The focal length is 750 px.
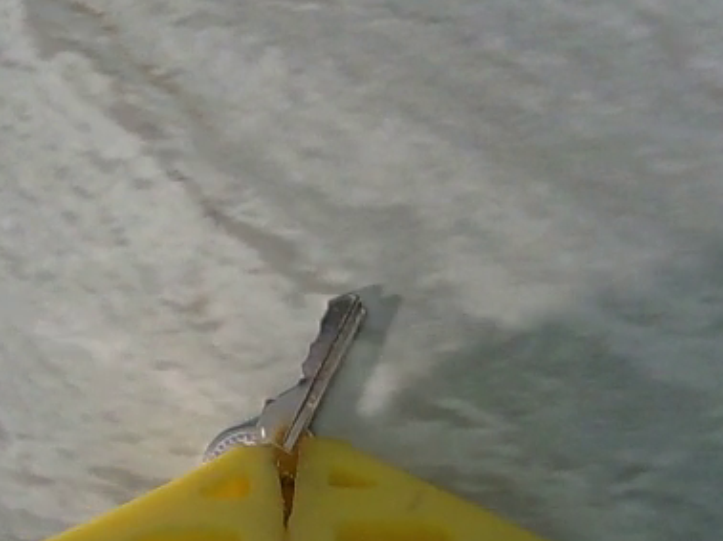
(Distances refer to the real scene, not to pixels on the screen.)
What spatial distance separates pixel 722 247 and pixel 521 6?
0.036 metres

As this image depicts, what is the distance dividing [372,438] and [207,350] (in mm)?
24

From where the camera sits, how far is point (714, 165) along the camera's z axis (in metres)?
0.089

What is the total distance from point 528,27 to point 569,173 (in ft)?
0.059

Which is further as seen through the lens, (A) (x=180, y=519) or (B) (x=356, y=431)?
(B) (x=356, y=431)

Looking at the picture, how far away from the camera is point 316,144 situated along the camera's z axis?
0.095 metres

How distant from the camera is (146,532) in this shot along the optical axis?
7.1cm

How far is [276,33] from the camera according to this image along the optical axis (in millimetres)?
95

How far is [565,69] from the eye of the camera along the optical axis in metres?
0.090

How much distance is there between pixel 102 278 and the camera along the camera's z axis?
0.102 m

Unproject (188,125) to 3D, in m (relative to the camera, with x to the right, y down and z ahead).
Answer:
(-0.023, -0.020, 0.098)

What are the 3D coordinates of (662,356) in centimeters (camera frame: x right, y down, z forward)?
(3.5, 1.0, 9.2)

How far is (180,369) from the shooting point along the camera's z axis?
101mm

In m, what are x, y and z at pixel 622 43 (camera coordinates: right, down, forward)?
(0.030, -0.027, 0.089)

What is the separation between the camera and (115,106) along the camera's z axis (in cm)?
9.9

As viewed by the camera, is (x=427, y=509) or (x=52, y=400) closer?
(x=427, y=509)

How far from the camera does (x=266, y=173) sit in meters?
0.097

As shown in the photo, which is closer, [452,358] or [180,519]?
[180,519]

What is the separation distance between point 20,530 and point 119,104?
64 millimetres

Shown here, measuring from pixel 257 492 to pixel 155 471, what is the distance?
1.15 inches

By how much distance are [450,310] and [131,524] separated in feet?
0.147
